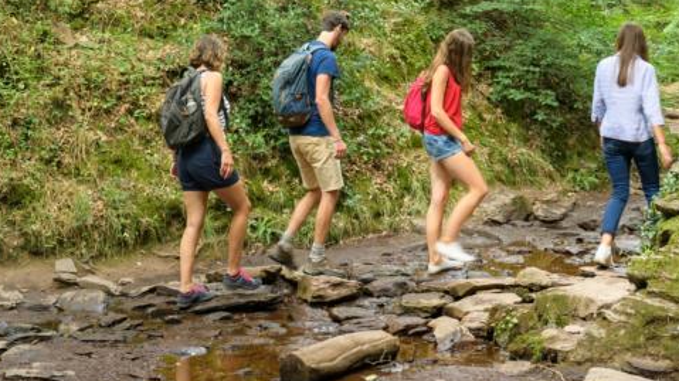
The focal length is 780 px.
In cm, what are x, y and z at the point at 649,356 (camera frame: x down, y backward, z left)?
(101, -473, -188)

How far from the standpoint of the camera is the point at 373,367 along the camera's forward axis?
16.9 ft

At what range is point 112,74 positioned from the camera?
9.64 metres

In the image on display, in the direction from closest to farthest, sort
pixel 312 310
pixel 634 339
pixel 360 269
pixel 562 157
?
pixel 634 339 < pixel 312 310 < pixel 360 269 < pixel 562 157

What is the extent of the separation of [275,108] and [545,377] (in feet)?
12.5

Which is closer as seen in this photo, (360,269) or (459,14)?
(360,269)

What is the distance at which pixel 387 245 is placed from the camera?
935 cm

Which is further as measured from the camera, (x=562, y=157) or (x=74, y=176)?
(x=562, y=157)

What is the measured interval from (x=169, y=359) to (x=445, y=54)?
3.60 meters

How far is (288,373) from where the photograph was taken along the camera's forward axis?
4904 millimetres

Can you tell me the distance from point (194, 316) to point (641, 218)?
668cm

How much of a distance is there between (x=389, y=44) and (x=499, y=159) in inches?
100

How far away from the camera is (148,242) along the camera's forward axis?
8.54 m

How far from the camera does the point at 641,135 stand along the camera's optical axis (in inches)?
275

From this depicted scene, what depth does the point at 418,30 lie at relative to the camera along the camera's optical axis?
1317 centimetres

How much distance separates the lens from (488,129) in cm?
1261

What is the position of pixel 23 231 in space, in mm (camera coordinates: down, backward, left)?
(418, -7989, 3224)

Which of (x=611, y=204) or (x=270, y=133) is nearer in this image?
(x=611, y=204)

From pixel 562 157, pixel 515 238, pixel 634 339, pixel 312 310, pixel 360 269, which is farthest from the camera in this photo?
pixel 562 157

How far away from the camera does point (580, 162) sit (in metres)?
13.2

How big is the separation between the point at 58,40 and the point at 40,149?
6.12ft

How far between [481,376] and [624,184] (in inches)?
123

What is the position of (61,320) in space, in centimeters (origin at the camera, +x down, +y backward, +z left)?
(108, -650, 230)
